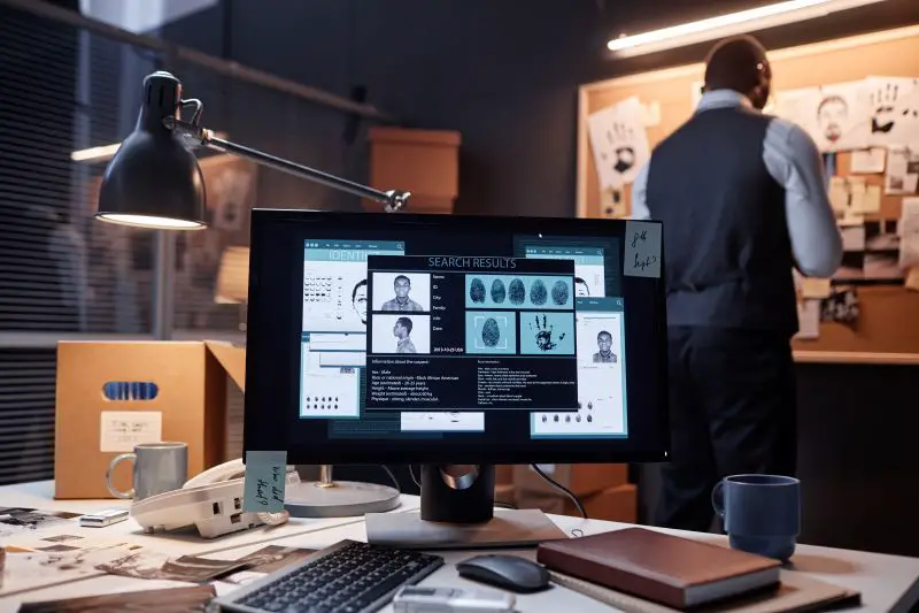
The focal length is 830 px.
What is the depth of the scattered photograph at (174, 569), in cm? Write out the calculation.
Opposite edges: (99, 568), (250, 564)
True size ≈ 17.6 cm
Size in the image = √((250 − 99)² + (568 − 564)²) = 151 px
Depth = focal length × true size ÷ size in the image = 830 × 17.6 ÷ 151 = 96.7 cm
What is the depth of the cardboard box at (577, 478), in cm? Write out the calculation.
Opposite edges: (512, 480), (627, 480)
True size ≈ 38.2 cm
Size in the image = 627 − 512 = 115 px
Depth = focal length × true size ÷ size in the image = 830 × 38.2 ÷ 115 = 275.7 cm
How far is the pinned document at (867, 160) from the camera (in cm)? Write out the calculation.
Opposite edges: (850, 160), (885, 160)
True size ≈ 10.9 cm
Size in the image = 885 − 850 = 35 px
Depth = focal length × true size ÷ size in the image = 830 × 10.9 ÷ 35 = 258.5 cm
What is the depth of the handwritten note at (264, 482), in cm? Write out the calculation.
Opposite edges: (266, 451), (263, 512)
True size ≈ 7.9 cm
Size in the image = √((266 − 263)² + (512 − 451)²) = 61 px
Depth = focal length × true size ÷ size in the image = 830 × 7.9 ÷ 61 = 107.5 cm
